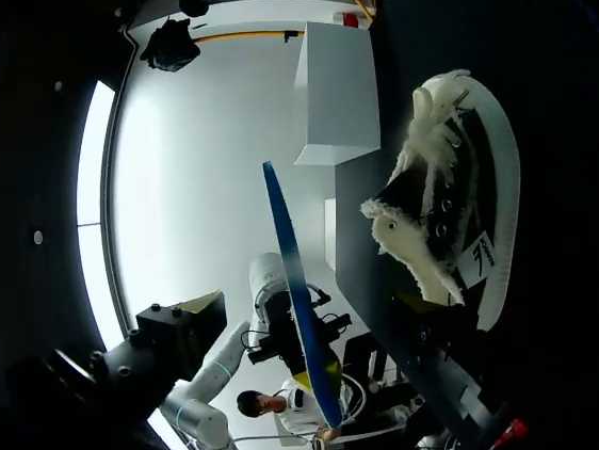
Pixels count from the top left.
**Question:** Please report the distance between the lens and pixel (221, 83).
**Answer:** 140.8 centimeters

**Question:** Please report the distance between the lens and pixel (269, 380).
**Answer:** 165.6 centimeters

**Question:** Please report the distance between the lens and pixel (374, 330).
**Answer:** 43.1 centimeters

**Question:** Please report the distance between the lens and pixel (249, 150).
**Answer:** 148.1 centimeters

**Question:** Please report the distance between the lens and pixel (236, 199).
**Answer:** 150.5 centimeters

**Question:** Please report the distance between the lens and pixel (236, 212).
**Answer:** 151.3 centimeters

